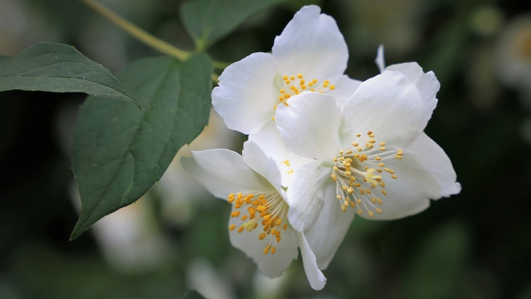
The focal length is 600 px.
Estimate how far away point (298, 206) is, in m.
0.121
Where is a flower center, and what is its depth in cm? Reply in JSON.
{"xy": [362, 179], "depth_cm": 13.5}
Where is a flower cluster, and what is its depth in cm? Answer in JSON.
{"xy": [321, 147], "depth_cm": 12.9}
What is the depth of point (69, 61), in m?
0.115
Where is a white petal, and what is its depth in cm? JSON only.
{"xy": [222, 172], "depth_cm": 12.9}
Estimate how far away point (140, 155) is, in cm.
12.3
